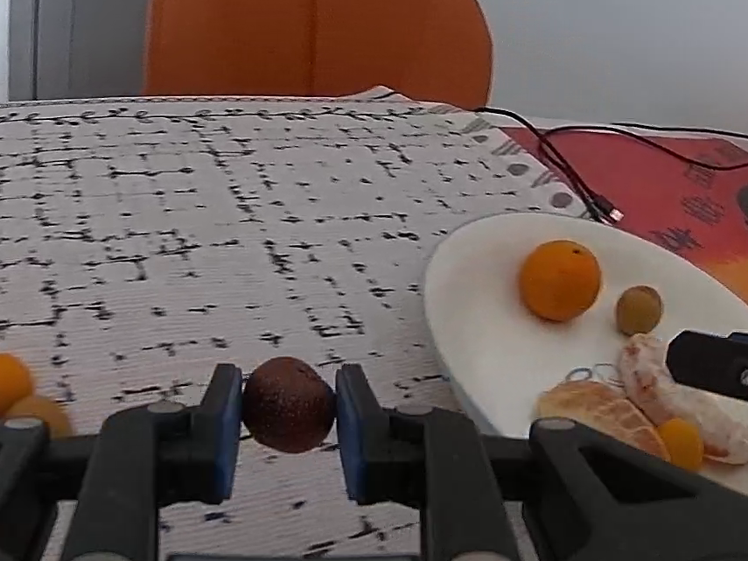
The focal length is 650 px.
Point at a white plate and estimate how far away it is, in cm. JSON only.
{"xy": [474, 255], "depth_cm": 30.1}
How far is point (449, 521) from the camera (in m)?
0.069
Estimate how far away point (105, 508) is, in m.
0.071
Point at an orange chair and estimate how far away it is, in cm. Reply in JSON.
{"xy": [317, 1], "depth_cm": 77.8}
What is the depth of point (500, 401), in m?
0.250
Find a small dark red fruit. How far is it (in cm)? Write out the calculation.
Pixel: (288, 412)
Edge pixels: (277, 450), (300, 359)
Size in the image = sqrt((300 - 277)^2 + (450 - 359)^2) = 94 px
Real size: about 2.0 cm
Distance from the camera = focal length * real size / size in the image = 650 * 2.0 / 94 = 13.8 cm
